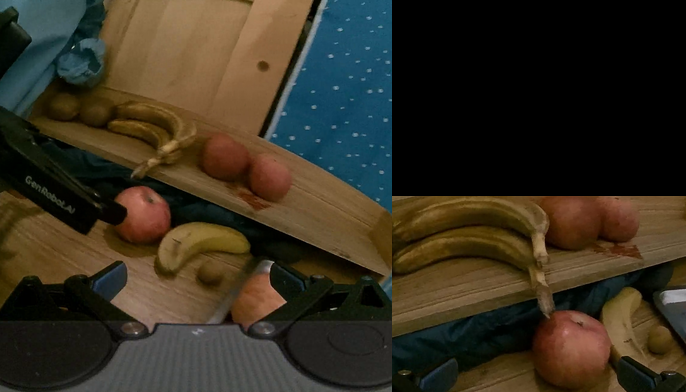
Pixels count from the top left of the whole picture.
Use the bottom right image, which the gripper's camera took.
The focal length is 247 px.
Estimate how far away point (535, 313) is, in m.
0.215
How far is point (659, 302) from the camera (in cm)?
28.6
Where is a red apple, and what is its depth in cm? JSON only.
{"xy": [571, 348], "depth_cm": 17.4}
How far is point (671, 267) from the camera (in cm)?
32.5
